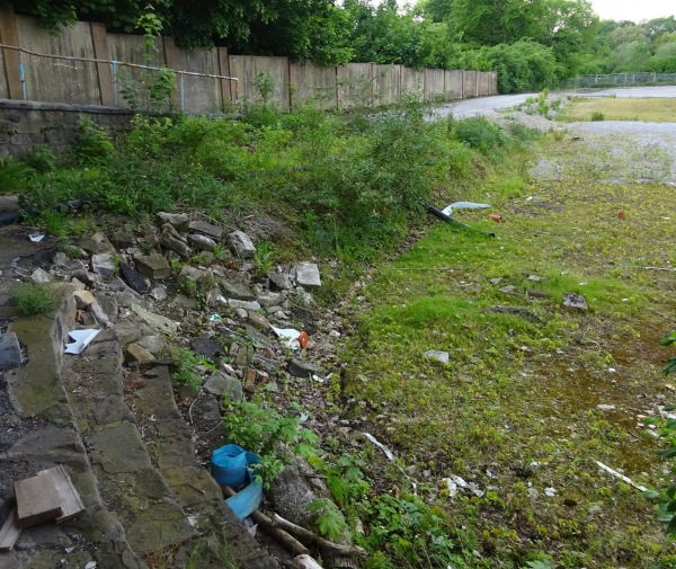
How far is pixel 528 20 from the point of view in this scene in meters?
44.1

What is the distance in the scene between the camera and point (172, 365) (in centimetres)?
352

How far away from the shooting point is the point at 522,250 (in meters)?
7.49

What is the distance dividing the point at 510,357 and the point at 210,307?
8.53ft

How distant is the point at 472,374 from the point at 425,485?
138 centimetres

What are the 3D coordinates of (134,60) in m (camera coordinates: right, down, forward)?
(-3.53, -3.89, 9.93)

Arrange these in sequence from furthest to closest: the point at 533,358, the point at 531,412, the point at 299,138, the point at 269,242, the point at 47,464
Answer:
the point at 299,138, the point at 269,242, the point at 533,358, the point at 531,412, the point at 47,464

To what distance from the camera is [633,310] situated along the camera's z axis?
18.8 feet

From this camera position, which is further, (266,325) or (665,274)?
(665,274)

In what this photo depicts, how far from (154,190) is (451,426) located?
3764 mm

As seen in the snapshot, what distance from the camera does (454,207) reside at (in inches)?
366

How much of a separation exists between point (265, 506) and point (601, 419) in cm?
252

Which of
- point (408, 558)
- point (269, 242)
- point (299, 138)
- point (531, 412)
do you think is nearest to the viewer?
point (408, 558)

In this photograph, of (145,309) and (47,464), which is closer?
(47,464)

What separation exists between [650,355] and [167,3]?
910 centimetres

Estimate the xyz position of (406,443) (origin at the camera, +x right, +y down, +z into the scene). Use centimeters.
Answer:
(45, 104, 374)

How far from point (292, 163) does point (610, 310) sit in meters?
4.48

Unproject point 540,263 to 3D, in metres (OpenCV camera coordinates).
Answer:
(2.47, -0.26, 6.98)

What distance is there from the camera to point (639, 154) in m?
14.3

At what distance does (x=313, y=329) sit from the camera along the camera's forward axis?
540cm

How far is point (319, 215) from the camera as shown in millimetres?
7188

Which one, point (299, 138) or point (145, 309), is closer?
point (145, 309)

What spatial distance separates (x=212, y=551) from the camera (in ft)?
7.02
